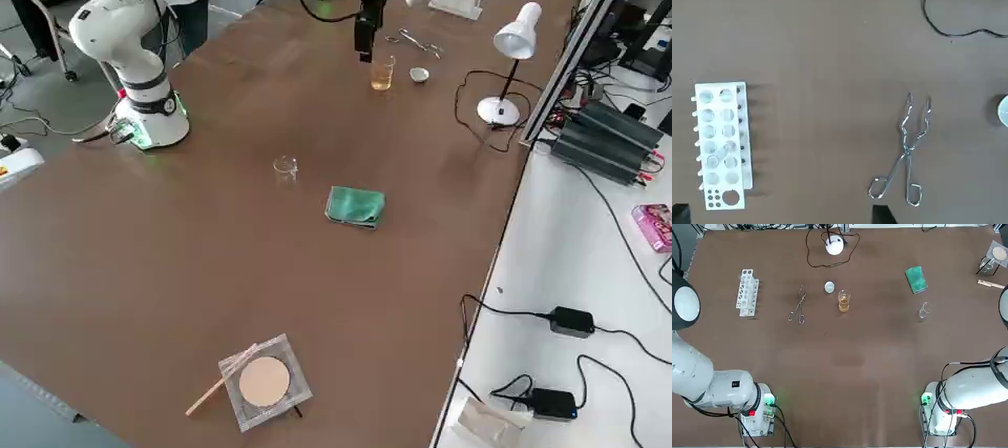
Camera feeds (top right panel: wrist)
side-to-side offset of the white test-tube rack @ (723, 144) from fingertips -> 5.1 inches left.
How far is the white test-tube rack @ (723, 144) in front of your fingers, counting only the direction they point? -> 14.7 inches.
